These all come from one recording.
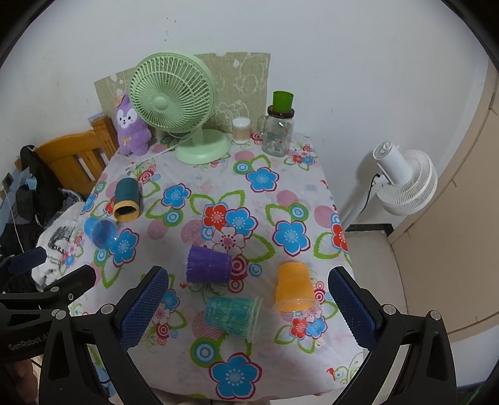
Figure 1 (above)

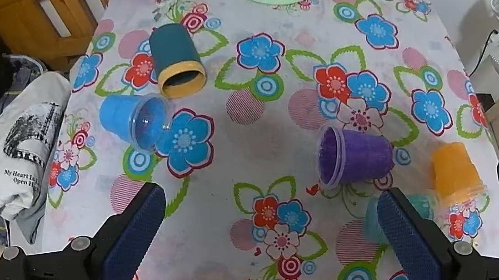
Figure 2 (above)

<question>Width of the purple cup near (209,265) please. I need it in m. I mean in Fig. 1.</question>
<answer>0.073</answer>
